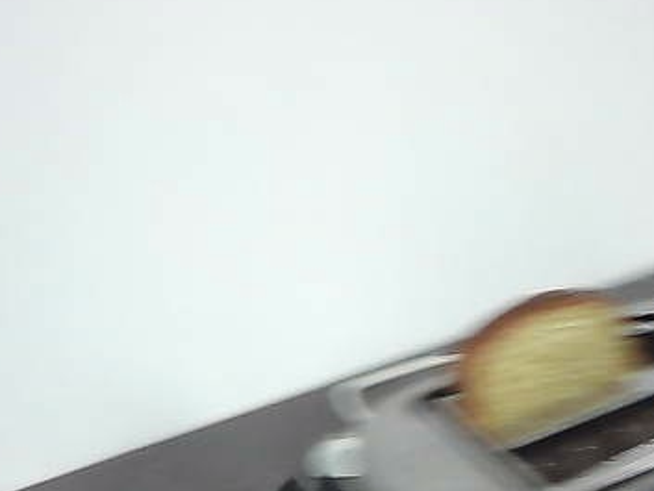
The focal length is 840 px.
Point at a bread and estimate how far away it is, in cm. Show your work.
Position in the image: (545, 362)
Opposite edges: (461, 400), (623, 323)
Apparent size = √((623 - 461)² + (400 - 323)²) = 179 px
True size ≈ 9.7 cm
Depth = focal length × true size / apparent size = 840 × 9.7 / 179 = 45.5 cm
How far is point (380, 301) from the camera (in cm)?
87.1
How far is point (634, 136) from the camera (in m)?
0.921
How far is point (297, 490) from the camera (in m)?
0.116
